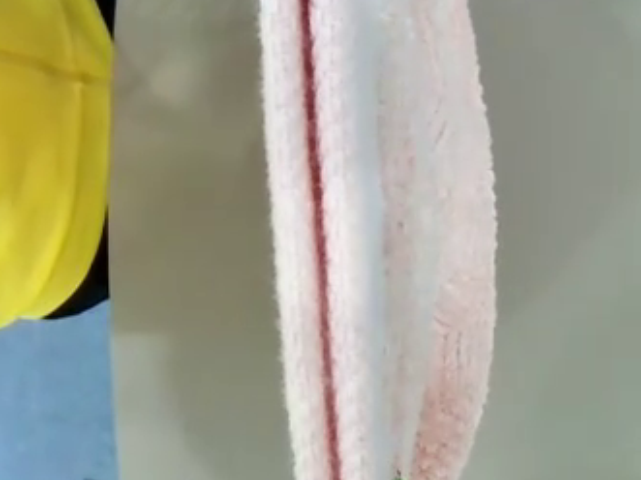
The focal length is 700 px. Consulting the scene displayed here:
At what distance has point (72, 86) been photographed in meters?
0.533

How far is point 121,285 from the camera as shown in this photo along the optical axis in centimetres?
56.7

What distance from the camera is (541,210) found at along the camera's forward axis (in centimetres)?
46.7

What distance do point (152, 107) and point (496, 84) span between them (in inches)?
10.62

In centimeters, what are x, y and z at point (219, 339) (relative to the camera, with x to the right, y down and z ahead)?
(-7.9, 7.7, 54.1)

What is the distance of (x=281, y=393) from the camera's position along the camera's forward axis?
52.7cm

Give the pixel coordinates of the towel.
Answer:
[349, 250]

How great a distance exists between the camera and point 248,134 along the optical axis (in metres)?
0.529

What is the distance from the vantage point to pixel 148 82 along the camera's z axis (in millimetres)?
555

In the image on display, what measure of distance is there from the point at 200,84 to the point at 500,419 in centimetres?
34.1

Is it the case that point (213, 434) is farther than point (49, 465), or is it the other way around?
point (49, 465)

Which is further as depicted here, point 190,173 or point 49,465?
point 49,465

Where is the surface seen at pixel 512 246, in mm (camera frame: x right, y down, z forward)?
(132, 3, 472)

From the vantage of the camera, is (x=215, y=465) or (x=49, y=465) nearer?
(x=215, y=465)

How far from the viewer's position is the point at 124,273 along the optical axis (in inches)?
22.25

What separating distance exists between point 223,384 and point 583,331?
0.276 m

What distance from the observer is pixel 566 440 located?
46.4 centimetres

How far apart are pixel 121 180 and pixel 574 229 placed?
35.5 cm
